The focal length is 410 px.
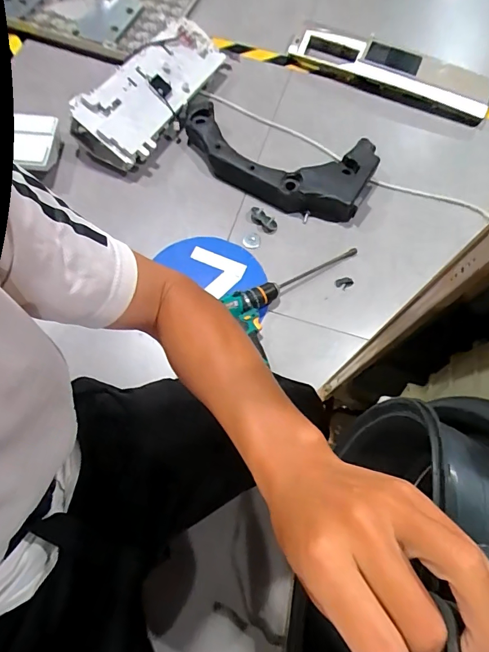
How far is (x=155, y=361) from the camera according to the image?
90.2 centimetres

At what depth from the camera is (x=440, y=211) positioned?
3.239 feet

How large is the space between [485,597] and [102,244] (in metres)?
0.30

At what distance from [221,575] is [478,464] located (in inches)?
24.92

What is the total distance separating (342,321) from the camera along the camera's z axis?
924 mm

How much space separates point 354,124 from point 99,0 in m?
0.81

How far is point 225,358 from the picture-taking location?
32.2cm

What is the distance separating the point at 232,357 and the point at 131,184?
0.84m

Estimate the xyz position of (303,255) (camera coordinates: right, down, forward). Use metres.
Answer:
(0.140, -0.166, 0.985)

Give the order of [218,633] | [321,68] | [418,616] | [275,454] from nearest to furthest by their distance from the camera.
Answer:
[418,616], [275,454], [218,633], [321,68]

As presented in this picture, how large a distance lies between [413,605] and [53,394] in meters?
0.28

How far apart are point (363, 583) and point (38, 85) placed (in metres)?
1.41

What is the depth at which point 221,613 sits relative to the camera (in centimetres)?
71.7

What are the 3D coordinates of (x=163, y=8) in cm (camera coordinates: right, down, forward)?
(-23.4, -91.4, 119.4)

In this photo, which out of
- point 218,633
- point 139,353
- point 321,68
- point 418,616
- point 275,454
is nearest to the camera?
point 418,616

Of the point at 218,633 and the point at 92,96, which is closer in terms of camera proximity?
the point at 218,633

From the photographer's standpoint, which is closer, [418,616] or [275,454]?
[418,616]

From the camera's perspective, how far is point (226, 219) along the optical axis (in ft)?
3.29

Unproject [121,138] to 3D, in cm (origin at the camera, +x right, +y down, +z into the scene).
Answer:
(-27.9, -42.6, 94.4)

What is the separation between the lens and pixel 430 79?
1.10 meters

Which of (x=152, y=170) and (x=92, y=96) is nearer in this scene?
(x=92, y=96)

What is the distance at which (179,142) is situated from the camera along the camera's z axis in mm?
1074

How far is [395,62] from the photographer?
1125 mm
